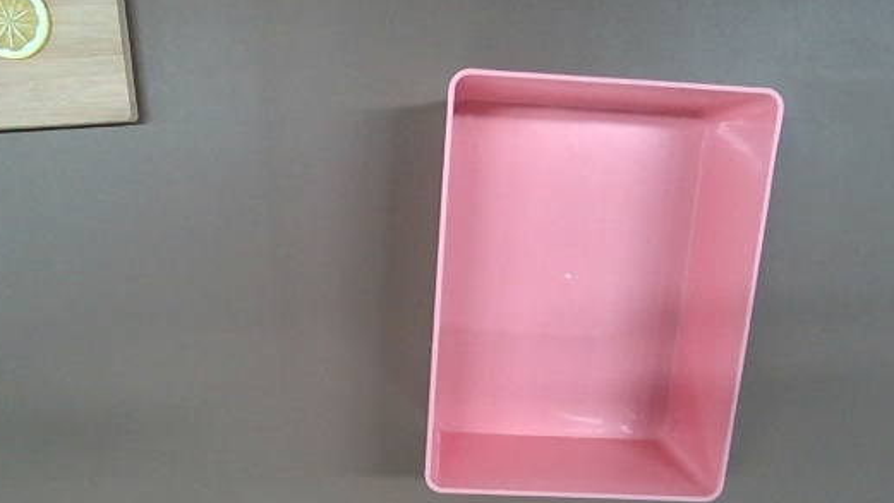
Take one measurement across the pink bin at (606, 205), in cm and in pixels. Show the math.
Actual size ≈ 25.0 cm
Edges: (438, 279), (750, 299)
Size in the image = √((750 − 438)² + (299 − 279)²) = 313 px
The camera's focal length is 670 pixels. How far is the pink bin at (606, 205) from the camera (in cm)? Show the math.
Distance = focal length × actual size / size in the image = 670 × 25.0 / 313 = 53.5 cm
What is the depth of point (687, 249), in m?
0.587
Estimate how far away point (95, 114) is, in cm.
54.7
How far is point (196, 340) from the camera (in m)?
0.596
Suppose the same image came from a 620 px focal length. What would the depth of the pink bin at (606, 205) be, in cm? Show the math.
Distance = focal length × actual size / size in the image = 620 × 25.0 / 313 = 49.5 cm
